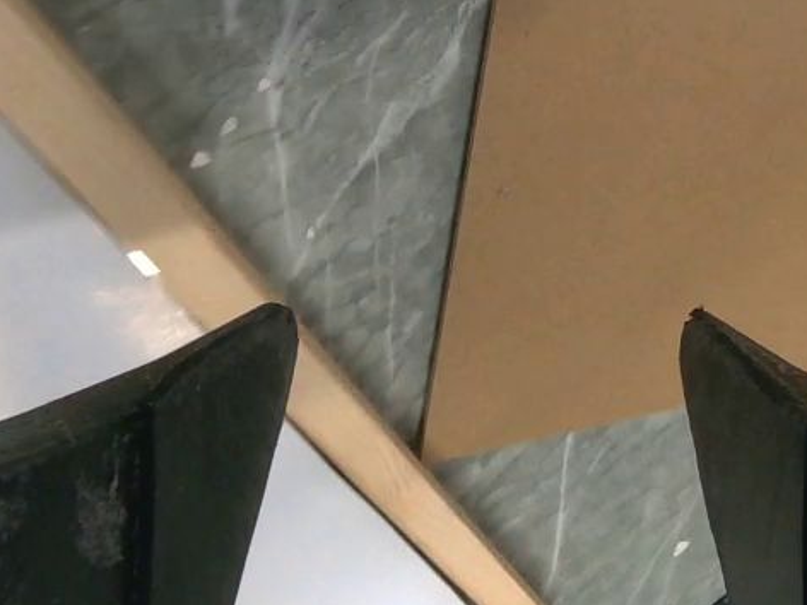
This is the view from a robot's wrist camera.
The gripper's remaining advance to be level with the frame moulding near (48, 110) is 3.6 cm.
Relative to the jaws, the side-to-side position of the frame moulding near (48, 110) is 9.3 cm left.
